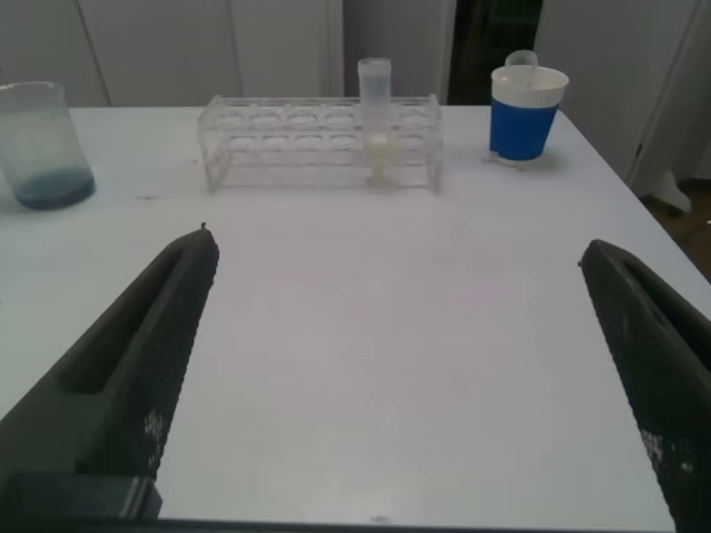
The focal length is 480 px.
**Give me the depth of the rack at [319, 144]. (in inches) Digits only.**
19.8

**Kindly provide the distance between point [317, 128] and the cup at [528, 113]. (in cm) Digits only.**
21.8

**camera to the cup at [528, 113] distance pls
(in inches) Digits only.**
19.4

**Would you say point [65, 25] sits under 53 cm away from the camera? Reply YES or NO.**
NO

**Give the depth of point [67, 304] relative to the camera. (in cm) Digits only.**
37.0

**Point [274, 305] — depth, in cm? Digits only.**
36.4

